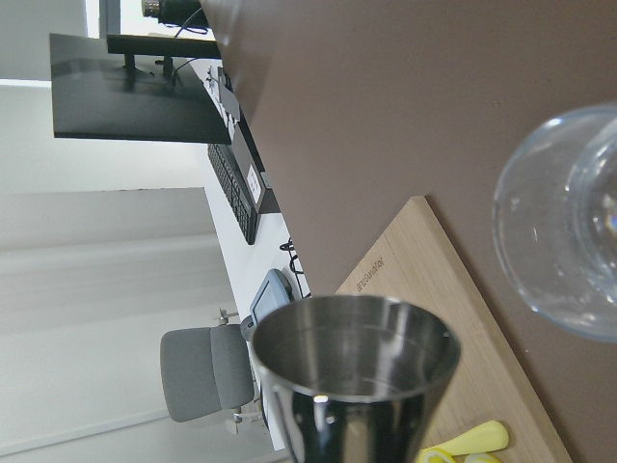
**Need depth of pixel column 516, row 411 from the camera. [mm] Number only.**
358

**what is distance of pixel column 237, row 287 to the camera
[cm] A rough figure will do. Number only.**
138

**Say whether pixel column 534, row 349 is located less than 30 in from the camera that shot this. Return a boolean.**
True

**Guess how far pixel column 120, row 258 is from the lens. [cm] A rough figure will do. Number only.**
245

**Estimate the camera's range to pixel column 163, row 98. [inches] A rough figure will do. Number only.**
37

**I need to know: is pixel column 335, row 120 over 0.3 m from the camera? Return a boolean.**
True

